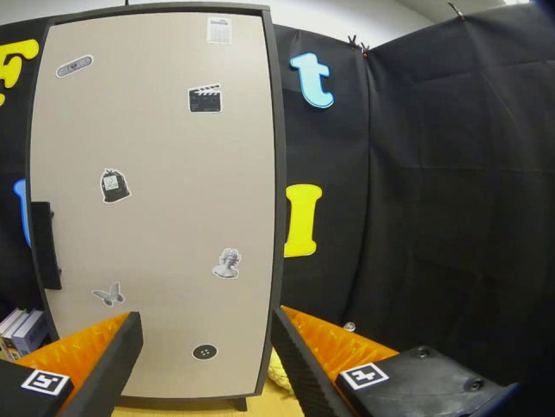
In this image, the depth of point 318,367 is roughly 9 cm.
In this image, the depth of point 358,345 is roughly 10 cm.
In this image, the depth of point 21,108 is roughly 53 cm.
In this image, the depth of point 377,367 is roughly 8 cm.
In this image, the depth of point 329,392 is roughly 7 cm.
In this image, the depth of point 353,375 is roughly 8 cm.
